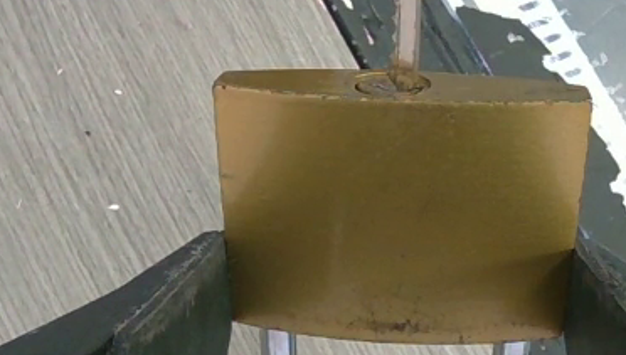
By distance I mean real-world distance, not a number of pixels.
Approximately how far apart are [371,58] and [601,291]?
254 millimetres

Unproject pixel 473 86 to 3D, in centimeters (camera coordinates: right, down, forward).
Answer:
(2.9, -1.6, 12.7)

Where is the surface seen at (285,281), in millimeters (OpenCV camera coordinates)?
(-5, 20, 139)

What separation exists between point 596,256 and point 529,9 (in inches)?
11.54

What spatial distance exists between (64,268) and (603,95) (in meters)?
0.281

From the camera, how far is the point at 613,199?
362 millimetres

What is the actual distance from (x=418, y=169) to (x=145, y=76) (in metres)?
0.216

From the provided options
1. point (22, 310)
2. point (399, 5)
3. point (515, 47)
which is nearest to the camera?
point (399, 5)

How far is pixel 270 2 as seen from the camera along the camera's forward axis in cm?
34.6

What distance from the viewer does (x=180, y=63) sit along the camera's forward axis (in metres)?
0.324

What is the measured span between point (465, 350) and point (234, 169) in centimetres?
21.5

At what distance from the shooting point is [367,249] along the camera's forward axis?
132 millimetres

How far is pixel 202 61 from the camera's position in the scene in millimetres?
327

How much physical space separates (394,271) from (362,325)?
1.3 cm

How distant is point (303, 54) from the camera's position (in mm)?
342

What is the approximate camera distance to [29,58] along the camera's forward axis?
0.306 metres

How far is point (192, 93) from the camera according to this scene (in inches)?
12.62

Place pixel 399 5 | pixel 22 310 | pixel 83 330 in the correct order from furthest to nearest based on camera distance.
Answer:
1. pixel 22 310
2. pixel 399 5
3. pixel 83 330

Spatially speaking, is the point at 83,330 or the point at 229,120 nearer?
the point at 83,330

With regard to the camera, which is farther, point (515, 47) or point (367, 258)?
point (515, 47)

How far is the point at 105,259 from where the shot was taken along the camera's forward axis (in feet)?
0.948

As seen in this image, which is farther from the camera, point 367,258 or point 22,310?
point 22,310

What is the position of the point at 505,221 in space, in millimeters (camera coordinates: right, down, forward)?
(35, 8, 127)
